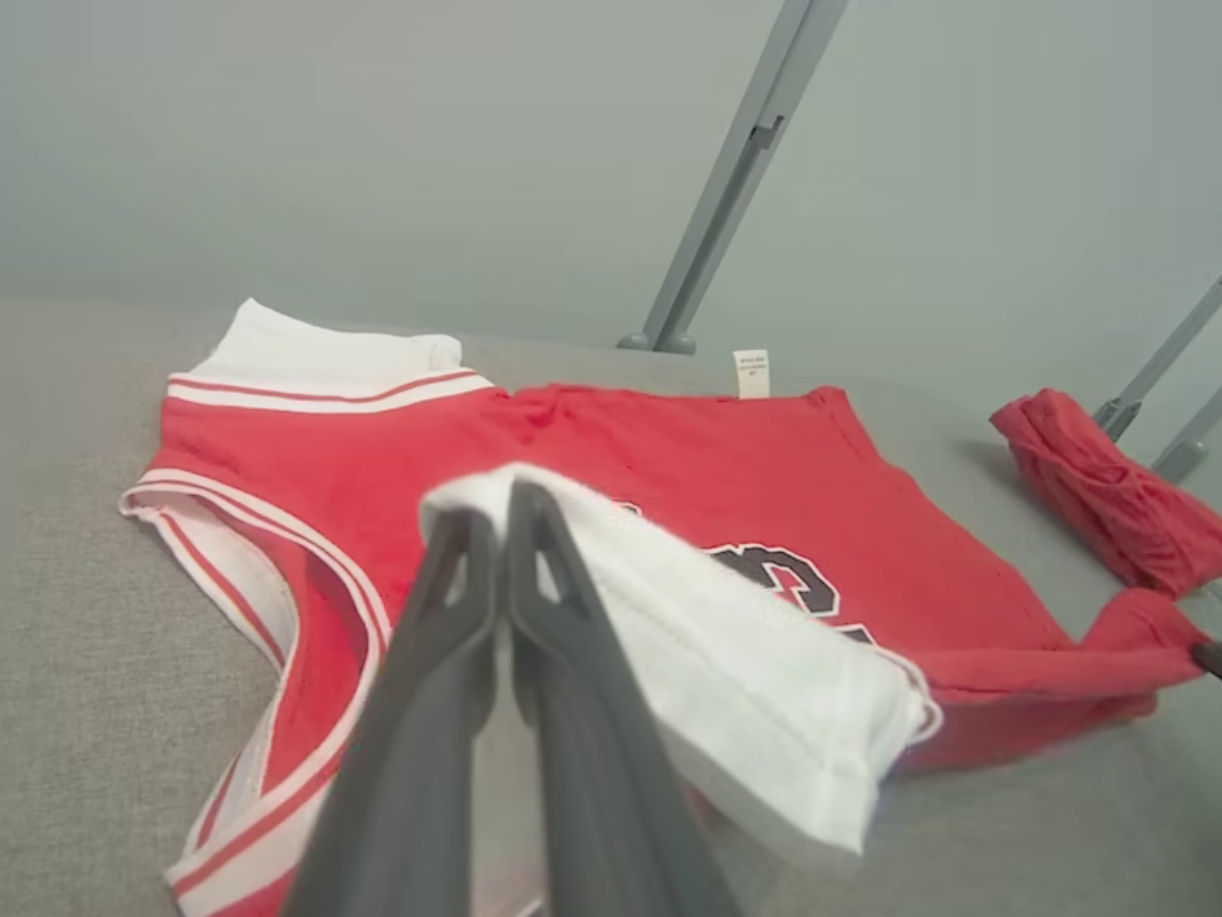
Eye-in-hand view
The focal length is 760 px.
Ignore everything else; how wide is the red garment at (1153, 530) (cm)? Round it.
6 cm.
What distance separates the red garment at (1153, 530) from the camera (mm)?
440 mm.
